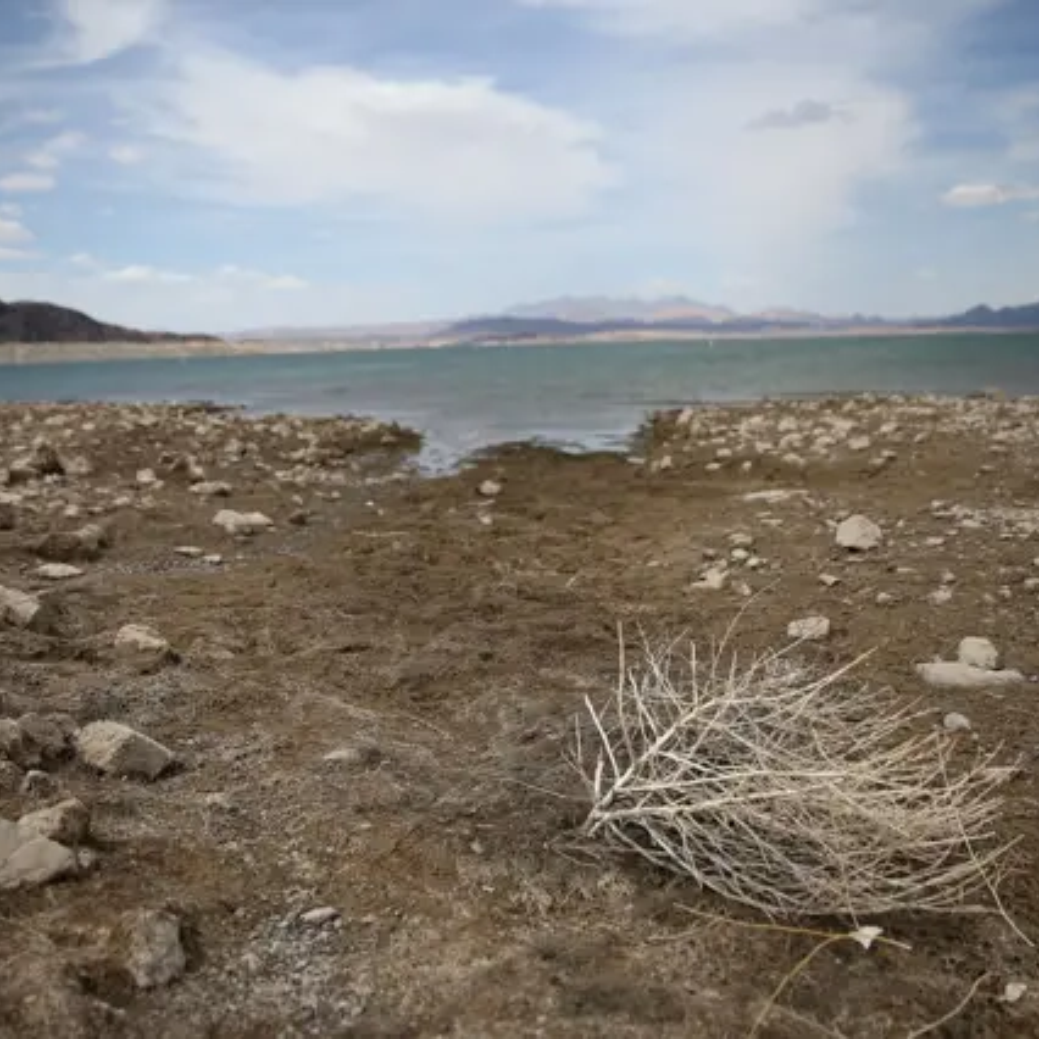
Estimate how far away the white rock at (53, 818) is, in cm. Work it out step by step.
Endpoints: (17, 821), (89, 821)
Actual size ≈ 22.3 cm
Size in pixels = 89 − 17 = 72 px
Focal length ≈ 870 px
Distance = focal length × actual size ÷ size in pixels = 870 × 22.3 ÷ 72 = 269.5 cm
